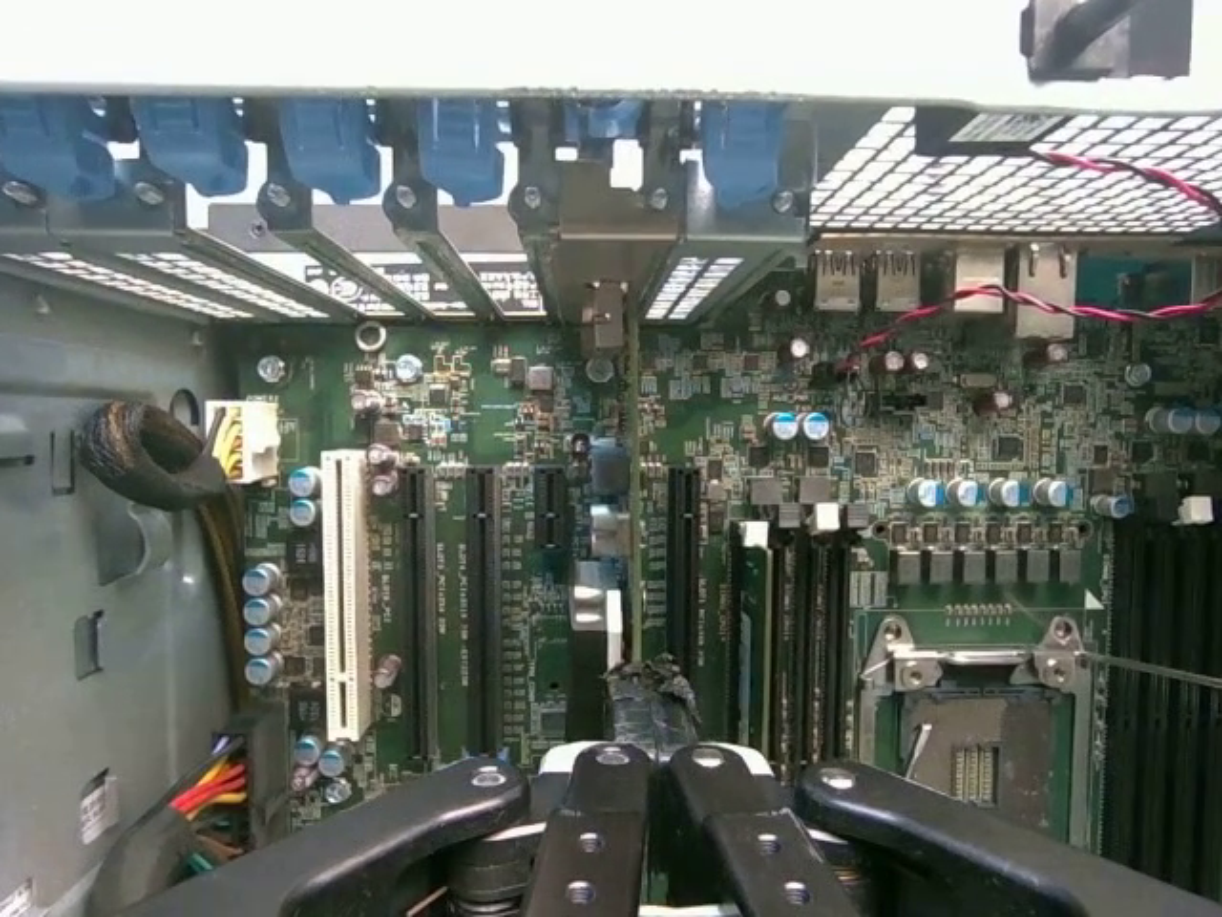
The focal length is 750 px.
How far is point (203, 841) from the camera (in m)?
0.193
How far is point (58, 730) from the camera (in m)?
0.163
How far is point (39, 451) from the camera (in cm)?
15.7
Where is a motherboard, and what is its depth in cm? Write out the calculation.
Pixel: (854, 535)
Edges: (249, 529), (1112, 554)
Span in the image = √((1112 - 249)² + (554 - 529)²) = 863 px
Physical span ≈ 27.3 cm
Depth = focal length · physical span / span in the image = 750 · 27.3 / 863 = 23.7 cm
